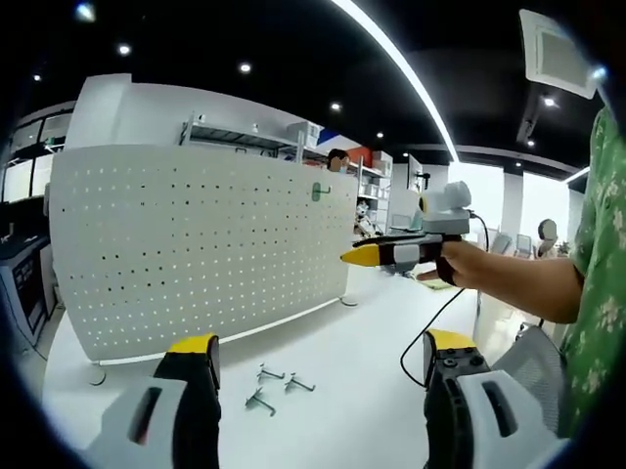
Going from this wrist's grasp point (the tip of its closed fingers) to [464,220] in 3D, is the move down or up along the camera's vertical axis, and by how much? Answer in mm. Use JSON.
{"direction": "up", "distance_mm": 76}

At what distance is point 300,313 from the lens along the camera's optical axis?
51.6 cm

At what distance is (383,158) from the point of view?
15.445 feet

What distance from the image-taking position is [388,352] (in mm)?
375

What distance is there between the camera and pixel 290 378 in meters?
0.287

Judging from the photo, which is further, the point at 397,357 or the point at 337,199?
the point at 337,199

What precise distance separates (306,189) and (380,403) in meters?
0.442

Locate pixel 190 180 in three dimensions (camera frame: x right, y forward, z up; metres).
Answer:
(-0.200, 0.271, 0.093)

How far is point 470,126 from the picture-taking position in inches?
108.85

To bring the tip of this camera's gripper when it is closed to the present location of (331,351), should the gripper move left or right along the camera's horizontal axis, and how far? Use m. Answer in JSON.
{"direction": "right", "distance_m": 0.030}

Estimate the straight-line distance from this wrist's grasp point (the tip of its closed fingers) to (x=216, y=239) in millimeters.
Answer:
268

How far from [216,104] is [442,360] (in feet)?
10.566

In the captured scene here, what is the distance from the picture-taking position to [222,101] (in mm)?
2220

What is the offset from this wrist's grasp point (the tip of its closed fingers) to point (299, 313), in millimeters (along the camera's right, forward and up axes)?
(-44, 385, -139)

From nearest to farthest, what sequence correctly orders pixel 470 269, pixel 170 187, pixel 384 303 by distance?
pixel 470 269 → pixel 170 187 → pixel 384 303

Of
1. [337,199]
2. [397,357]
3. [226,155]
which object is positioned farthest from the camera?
[337,199]

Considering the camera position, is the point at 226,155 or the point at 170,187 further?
the point at 226,155

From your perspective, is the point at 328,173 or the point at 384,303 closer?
the point at 328,173

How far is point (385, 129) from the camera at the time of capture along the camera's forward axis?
407.1 centimetres

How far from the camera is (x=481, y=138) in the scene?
3032mm

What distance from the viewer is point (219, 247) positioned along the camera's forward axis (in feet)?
1.085

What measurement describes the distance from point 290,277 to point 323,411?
29.9 cm

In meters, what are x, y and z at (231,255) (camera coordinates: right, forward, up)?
(-0.156, 0.350, -0.029)

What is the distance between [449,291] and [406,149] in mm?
5170

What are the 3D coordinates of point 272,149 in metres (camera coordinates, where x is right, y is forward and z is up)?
(-0.692, 2.889, 1.378)

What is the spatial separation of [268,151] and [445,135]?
3211 mm

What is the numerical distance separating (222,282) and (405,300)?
0.564 meters
